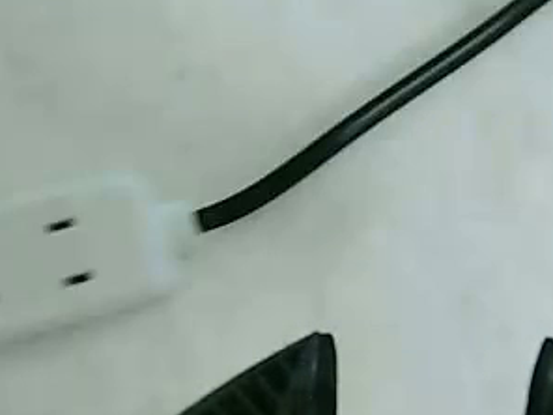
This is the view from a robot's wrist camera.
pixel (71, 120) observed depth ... 0.203 m
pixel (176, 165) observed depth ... 0.198 m
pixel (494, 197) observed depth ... 0.185 m
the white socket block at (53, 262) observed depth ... 0.203 m
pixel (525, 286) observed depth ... 0.183 m
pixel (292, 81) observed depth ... 0.193 m
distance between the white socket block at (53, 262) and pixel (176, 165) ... 0.037 m
